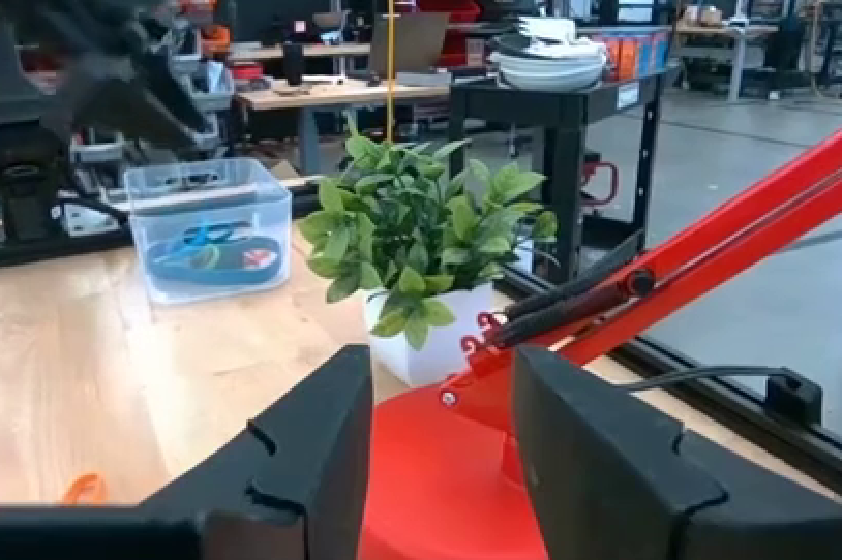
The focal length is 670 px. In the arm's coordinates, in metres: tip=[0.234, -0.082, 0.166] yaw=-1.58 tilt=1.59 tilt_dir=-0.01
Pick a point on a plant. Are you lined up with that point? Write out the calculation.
Plant: pixel (414, 238)
Spot straight below the gripper: below the picture
Offset right in the picture ≈ 0.009 m
Offset up in the picture ≈ 0.272 m
Picture right, in the arm's axes = (cos(yaw), sin(yaw)) = (cos(-1.58), sin(-1.58)) = (-0.009, -1.000)
Picture up, in the arm's axes = (-sin(yaw), cos(yaw)) = (1.000, -0.009)
Move = offset right × picture right + offset up × picture up = 0.009 × (-0.009, -1.000) + 0.272 × (1.000, -0.009) = (0.272, -0.011) m
Goal = tip + move = (0.234, -0.082) + (0.272, -0.011) = (0.506, -0.093) m
Distance to move = √(0.272² + (-0.011)²) = 0.272 m
Lined up (within 0.02 m)? 0.272 ≥ 0.02, so no
